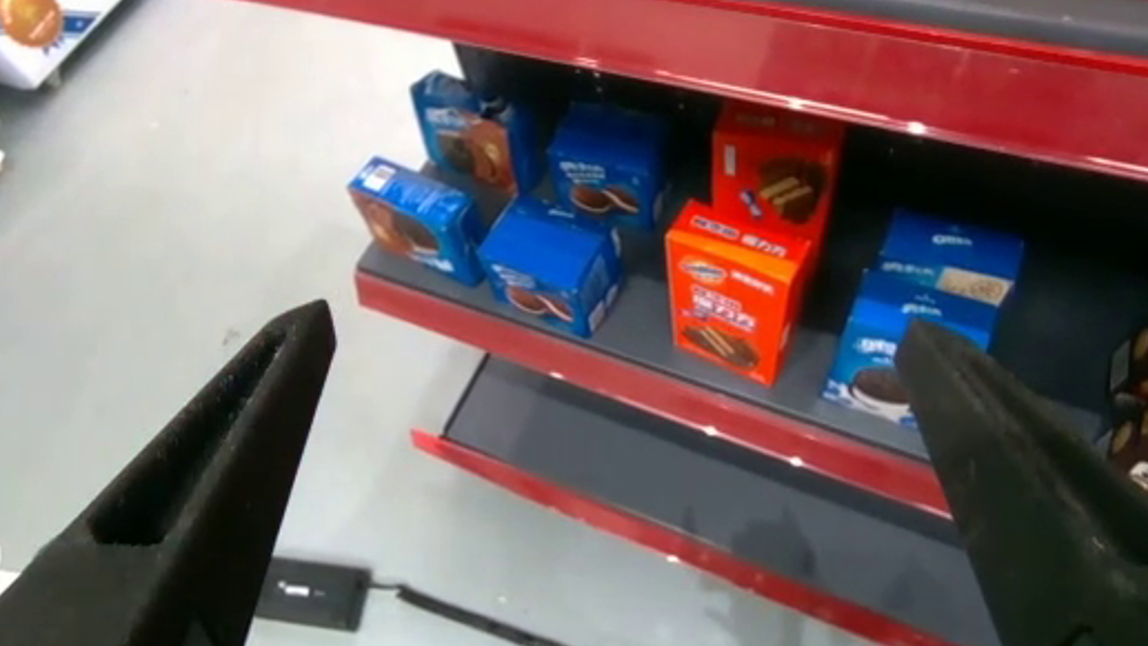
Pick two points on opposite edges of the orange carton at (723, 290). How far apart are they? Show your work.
Actual size ≈ 10.5 cm
Endpoints: (669, 272), (795, 315)
Size in pixels = sqrt((795 - 669)^2 + (315 - 272)^2) = 133 px
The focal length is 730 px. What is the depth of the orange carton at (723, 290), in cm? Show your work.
Depth = focal length * actual size / size in pixels = 730 * 10.5 / 133 = 57.6 cm
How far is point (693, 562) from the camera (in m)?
1.081
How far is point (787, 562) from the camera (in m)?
1.019
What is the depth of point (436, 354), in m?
1.313
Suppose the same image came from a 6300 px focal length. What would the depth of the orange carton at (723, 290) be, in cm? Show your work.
Depth = focal length * actual size / size in pixels = 6300 * 10.5 / 133 = 497.4 cm
